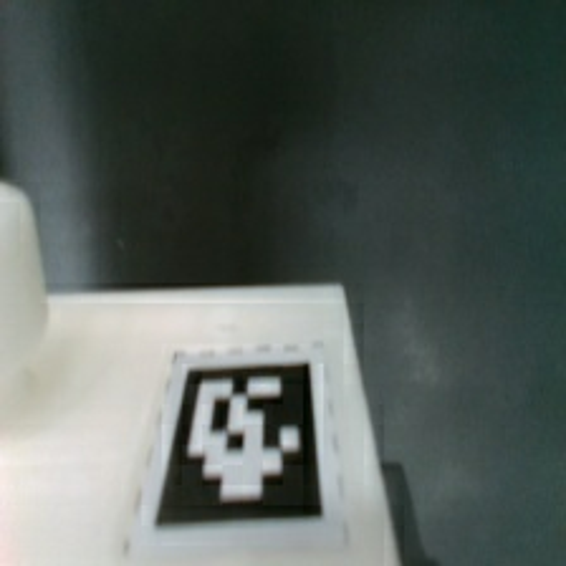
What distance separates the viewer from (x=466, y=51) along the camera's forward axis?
0.12 m

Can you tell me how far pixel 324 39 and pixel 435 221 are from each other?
4.9 centimetres

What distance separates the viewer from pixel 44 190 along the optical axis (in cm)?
13.0

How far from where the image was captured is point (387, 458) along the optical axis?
150mm

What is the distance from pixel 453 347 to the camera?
140 mm

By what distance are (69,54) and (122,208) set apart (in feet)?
0.10

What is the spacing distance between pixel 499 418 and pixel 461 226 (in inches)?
1.79

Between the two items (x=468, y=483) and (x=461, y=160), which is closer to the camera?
(x=461, y=160)

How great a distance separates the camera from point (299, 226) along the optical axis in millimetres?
131

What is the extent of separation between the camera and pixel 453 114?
124 millimetres

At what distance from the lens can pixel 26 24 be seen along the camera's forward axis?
0.390 feet

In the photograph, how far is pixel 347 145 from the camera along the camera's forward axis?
12.6 cm

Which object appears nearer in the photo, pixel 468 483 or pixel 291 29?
pixel 291 29

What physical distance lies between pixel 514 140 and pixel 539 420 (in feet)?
0.20

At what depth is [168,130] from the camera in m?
0.12

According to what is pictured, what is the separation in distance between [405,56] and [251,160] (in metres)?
0.05

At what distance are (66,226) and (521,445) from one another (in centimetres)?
16.6

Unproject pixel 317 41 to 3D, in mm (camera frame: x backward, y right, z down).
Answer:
(-120, 9, -40)

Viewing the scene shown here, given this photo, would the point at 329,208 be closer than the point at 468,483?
Yes

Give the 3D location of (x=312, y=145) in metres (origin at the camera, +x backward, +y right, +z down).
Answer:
(-0.126, 0.008, -0.024)

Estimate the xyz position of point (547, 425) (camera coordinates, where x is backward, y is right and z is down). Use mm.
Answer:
(-146, 95, 30)
